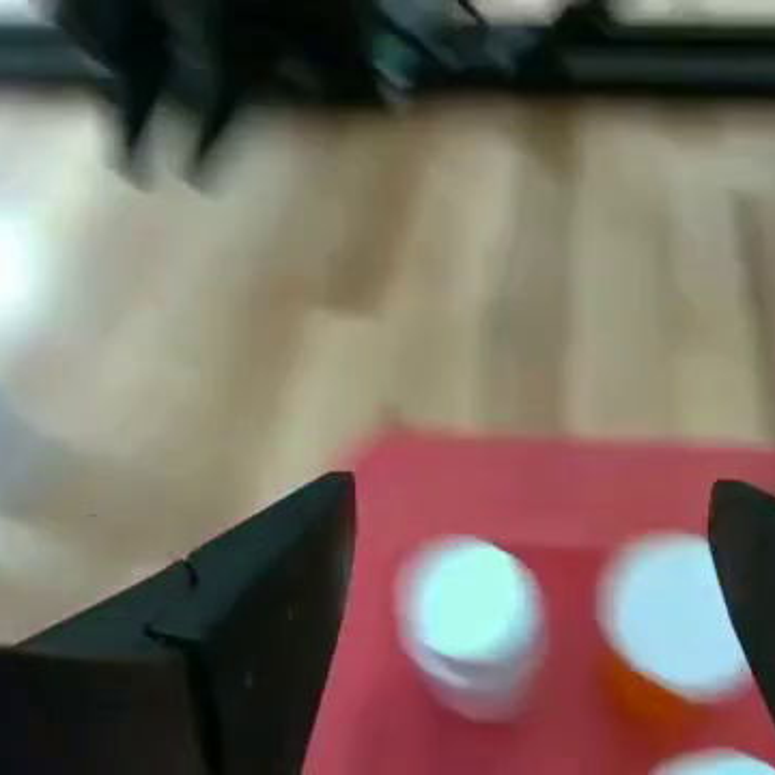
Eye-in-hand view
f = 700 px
Query: Is 6 centimetres more than the distance from the fingertips to the white bottle at [468, 601]? Answer in JSON.
Result: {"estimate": false}
Query: Is 8 centimetres more than the distance from the fingertips to the white cap at [664, 614]? Answer in JSON.
Result: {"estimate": false}
